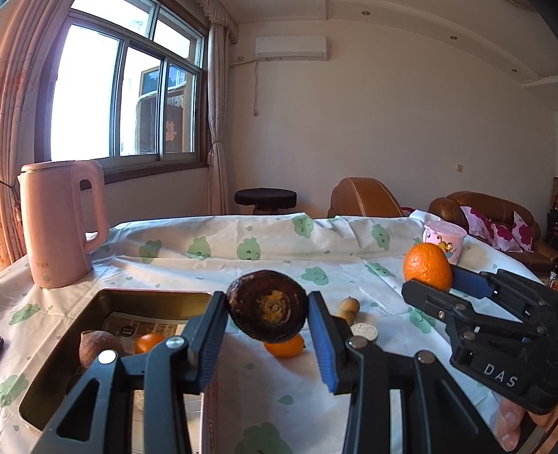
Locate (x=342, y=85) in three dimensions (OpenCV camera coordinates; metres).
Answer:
(0.708, -1.550, 2.175)

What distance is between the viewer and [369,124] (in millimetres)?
2253

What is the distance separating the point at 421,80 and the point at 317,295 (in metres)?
3.050

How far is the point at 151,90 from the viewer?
1.441 meters

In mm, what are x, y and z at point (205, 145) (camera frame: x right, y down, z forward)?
(-746, -852, 2240)

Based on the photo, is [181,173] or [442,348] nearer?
[442,348]

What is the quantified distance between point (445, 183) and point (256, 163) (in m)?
2.253

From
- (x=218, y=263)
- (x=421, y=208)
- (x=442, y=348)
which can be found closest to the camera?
(x=442, y=348)

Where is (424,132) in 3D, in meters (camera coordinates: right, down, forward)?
(1.666, -1.094, 2.148)

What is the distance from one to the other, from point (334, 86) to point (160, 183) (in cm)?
201.8

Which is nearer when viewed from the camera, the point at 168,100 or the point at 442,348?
the point at 442,348

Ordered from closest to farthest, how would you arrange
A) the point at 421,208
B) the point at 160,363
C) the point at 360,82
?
the point at 160,363
the point at 360,82
the point at 421,208

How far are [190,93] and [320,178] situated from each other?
1.642 m

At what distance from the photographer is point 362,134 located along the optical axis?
2.295m

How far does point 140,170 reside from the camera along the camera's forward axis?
1.357m

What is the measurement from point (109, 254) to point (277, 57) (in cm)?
268.0

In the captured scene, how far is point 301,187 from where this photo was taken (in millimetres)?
2560

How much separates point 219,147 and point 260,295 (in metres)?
2.392

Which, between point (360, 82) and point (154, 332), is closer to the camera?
point (154, 332)

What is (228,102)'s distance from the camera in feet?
7.895

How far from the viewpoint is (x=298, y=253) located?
440 millimetres

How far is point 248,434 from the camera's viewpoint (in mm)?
124

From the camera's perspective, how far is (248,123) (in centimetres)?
244.8
